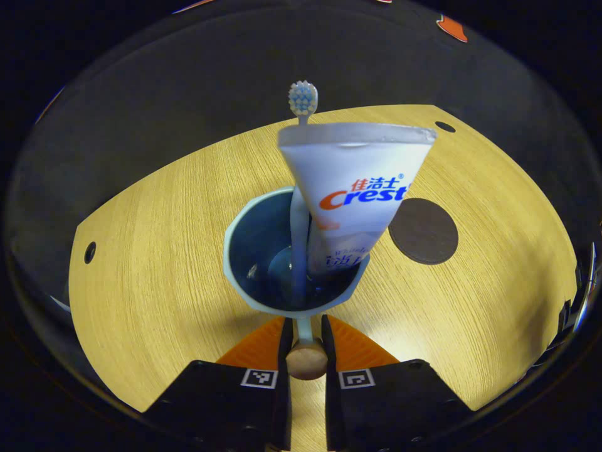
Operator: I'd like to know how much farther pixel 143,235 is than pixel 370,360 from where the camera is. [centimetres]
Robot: around 20.3 cm
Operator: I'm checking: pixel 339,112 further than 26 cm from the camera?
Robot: yes
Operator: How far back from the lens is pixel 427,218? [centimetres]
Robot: around 23.4 cm
